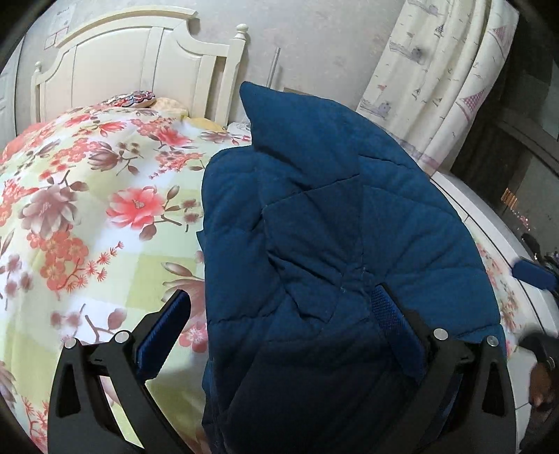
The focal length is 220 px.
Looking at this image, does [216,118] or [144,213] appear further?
[216,118]

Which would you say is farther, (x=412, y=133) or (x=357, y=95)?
(x=357, y=95)

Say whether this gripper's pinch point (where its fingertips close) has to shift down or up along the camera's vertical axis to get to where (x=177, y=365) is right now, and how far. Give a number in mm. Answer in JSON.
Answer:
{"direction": "down", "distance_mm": 49}

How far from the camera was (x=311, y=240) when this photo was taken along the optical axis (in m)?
0.148

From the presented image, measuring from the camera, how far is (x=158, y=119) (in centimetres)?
35.5

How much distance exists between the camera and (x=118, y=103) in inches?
22.19

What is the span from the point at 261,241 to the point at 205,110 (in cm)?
109.8

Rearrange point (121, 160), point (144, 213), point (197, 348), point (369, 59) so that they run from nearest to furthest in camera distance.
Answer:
1. point (197, 348)
2. point (144, 213)
3. point (121, 160)
4. point (369, 59)

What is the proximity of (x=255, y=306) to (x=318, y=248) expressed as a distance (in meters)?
0.058

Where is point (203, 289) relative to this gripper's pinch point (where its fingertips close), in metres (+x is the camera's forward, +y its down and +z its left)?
(0.030, 0.012, 0.062)

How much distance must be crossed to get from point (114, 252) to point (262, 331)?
0.152 metres

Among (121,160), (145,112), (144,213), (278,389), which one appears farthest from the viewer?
(145,112)

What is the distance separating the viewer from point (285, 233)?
0.147 metres

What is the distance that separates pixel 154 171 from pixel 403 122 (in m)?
0.935

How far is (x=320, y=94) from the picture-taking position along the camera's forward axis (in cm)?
102.9

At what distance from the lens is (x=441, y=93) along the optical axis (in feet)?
1.758

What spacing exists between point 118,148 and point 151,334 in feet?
0.995

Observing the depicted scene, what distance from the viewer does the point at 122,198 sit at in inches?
8.01

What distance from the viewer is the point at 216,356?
0.095 m

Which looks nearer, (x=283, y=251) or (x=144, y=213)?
(x=283, y=251)

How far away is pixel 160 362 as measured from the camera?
68 millimetres

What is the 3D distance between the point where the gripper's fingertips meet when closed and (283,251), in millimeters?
25

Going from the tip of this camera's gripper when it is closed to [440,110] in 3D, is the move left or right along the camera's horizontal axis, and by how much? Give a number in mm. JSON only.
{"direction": "right", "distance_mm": 533}

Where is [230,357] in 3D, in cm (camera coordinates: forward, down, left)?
(9.6, 6.5, 2.6)

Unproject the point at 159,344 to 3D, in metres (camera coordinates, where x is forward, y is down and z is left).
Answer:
(0.071, 0.047, 0.051)

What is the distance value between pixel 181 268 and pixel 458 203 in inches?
30.13

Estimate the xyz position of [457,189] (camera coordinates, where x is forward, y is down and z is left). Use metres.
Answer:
(0.531, -0.140, -0.583)
